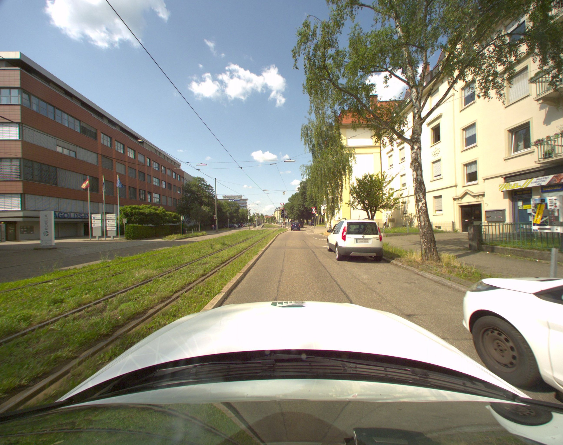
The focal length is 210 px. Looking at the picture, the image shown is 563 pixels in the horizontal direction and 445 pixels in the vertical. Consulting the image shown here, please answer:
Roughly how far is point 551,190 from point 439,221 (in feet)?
28.3

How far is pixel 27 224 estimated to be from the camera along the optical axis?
88.4ft

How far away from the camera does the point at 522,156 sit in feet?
40.3

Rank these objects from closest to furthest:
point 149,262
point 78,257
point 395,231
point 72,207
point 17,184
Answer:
point 149,262 → point 78,257 → point 395,231 → point 17,184 → point 72,207

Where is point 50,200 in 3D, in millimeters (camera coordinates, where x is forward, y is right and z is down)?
(28723, -32065, -2795)

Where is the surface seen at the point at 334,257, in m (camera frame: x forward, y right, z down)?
(9.01, 2.08, 1.51)

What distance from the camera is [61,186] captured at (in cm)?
3040

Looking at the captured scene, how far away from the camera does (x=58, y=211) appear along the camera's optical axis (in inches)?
1176

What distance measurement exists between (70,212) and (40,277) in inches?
1374

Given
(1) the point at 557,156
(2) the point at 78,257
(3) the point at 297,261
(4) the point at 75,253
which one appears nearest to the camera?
(3) the point at 297,261

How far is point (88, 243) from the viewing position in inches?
790

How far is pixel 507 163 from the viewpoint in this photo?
13138 mm

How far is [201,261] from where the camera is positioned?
8.21m

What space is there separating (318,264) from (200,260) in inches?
187

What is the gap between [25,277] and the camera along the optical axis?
24.0ft

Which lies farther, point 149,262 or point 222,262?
point 149,262

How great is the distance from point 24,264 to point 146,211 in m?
15.4

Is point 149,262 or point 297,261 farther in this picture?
point 149,262

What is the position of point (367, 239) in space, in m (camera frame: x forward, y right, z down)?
(7.74, 3.02, 0.65)

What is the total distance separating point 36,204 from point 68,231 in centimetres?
743

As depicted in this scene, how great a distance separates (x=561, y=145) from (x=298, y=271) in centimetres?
1493

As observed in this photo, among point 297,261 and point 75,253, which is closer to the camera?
point 297,261

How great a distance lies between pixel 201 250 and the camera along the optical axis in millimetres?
11598
